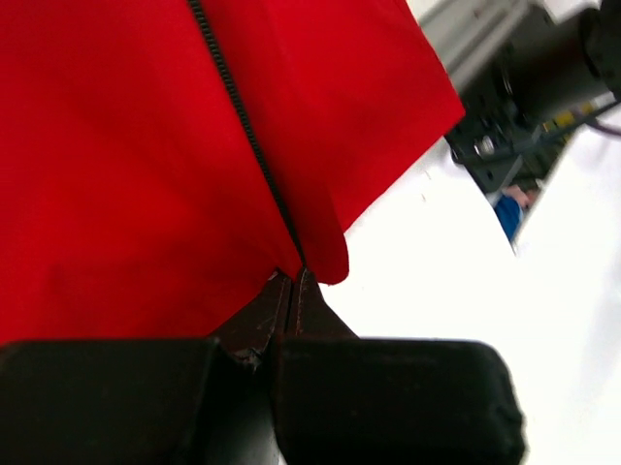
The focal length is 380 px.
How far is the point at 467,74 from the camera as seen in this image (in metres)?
0.284

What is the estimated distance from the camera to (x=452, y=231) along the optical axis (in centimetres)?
25.4

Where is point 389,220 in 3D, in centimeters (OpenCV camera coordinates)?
(4.7, -0.9, 22.8)

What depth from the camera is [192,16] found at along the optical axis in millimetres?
137

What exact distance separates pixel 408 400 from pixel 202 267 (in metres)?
0.129

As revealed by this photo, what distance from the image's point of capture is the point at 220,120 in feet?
0.463

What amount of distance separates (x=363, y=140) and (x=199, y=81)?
91 mm

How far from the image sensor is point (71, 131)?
133mm

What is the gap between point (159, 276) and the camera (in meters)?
0.145

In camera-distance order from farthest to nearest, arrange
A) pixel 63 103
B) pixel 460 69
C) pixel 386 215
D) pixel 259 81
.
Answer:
pixel 460 69 > pixel 386 215 > pixel 259 81 > pixel 63 103

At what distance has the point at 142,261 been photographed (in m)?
0.142

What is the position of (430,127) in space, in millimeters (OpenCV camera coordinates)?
(70, -63, 221)

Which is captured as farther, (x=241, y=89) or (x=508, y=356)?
(x=508, y=356)

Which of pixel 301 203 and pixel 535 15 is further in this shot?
pixel 535 15

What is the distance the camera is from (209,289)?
151 millimetres

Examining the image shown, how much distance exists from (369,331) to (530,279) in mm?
160

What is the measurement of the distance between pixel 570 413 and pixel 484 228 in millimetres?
165

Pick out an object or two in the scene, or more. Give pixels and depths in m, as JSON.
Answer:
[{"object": "jacket", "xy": [116, 165], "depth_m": 0.138}, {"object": "zipper", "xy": [245, 124], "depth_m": 0.146}]
